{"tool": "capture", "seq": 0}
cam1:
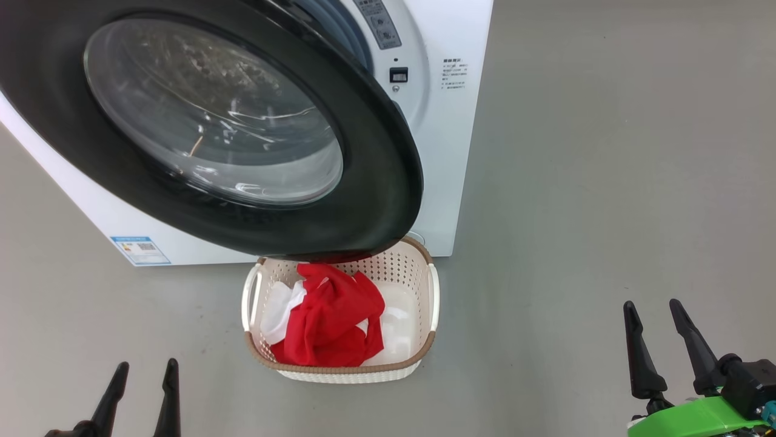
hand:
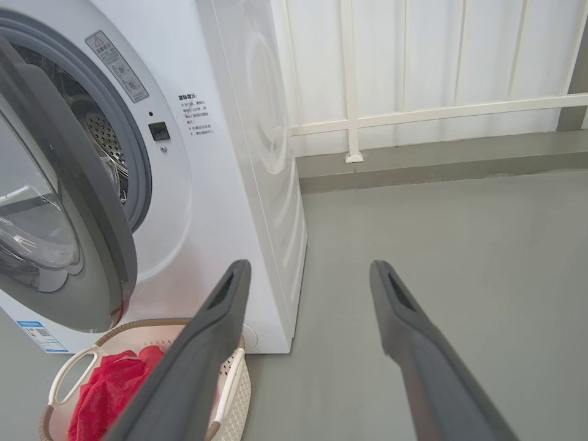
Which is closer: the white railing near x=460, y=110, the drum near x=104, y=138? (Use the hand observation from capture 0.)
It's the drum.
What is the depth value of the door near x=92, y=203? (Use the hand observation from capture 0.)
Somewhere near 31.1 cm.
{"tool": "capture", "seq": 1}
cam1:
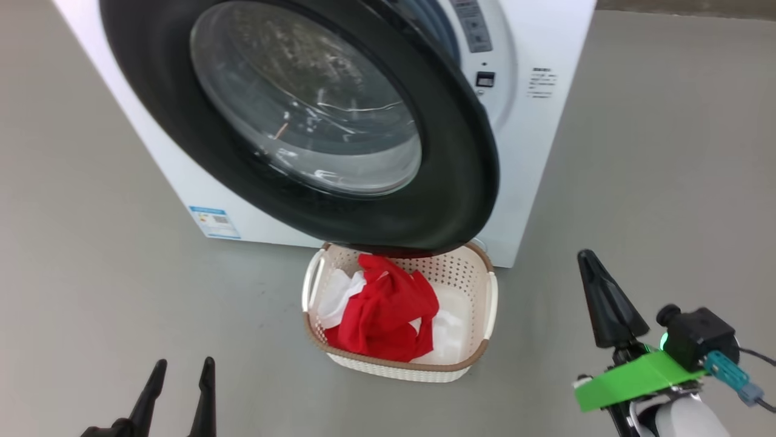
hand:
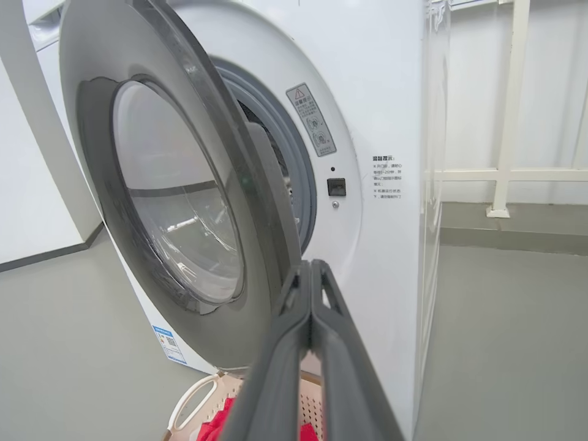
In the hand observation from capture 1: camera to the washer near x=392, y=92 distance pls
Around 29.5 cm.
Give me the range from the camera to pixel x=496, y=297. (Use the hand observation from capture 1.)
Looks like 82.8 cm.
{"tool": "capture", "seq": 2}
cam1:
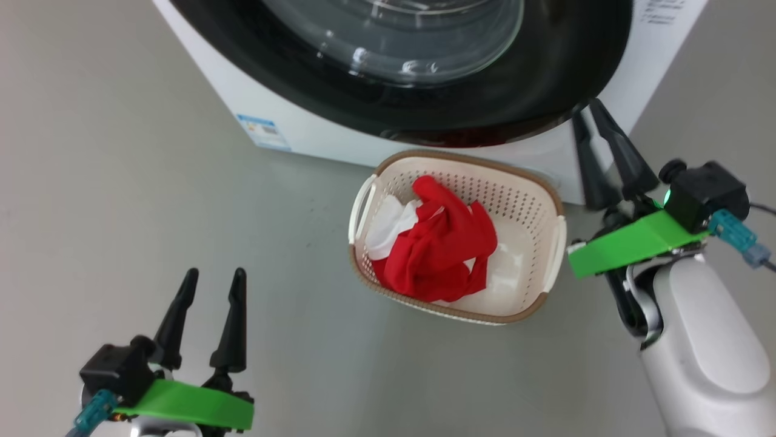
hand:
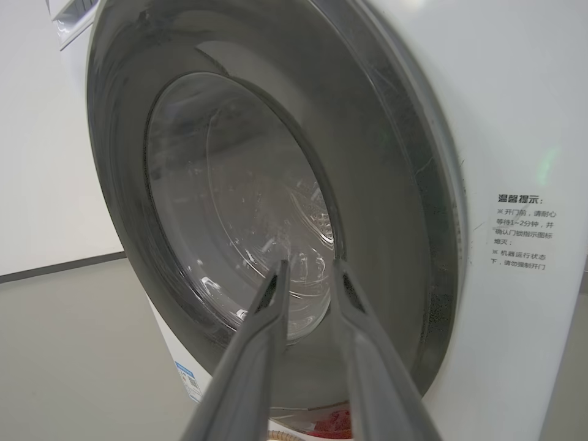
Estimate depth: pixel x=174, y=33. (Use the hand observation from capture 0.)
About 33.4 cm from the camera.
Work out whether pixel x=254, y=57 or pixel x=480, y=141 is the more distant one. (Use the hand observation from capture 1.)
Pixel x=480, y=141 is more distant.
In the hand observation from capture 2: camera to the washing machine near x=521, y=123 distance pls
Looks like 16.4 cm.
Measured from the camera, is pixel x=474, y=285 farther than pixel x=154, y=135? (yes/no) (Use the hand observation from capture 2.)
no
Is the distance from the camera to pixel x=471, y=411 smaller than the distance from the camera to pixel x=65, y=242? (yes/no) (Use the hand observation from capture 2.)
yes
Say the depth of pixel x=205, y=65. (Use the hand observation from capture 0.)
Depth: 34.7 cm.
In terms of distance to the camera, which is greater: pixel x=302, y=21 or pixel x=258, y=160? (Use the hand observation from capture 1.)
Looks like pixel x=302, y=21.
